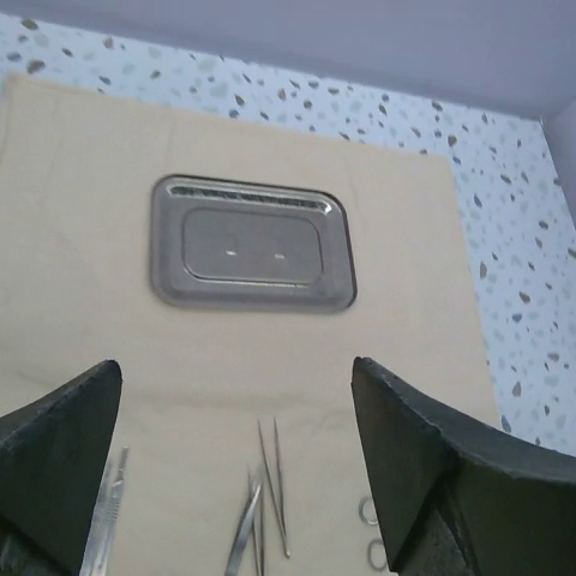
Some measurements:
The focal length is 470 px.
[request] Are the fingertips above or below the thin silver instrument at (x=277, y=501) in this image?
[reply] The fingertips appear above the thin silver instrument at (x=277, y=501) in the image.
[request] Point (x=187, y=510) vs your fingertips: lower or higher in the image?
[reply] Point (x=187, y=510) is lower in the image.
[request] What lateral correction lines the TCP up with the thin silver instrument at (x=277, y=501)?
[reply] About 2.3 cm to the right, I think.
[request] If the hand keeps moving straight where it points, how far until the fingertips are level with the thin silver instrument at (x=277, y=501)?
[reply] 7.2 cm from the fingertips.
